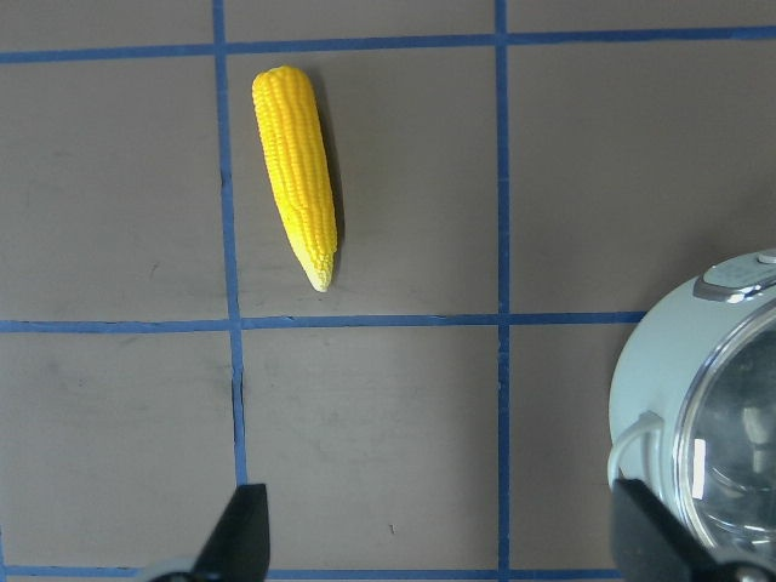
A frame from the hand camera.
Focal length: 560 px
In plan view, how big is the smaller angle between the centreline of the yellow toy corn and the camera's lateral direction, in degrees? 80
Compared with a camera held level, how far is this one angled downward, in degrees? 84
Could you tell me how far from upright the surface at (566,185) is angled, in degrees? 90
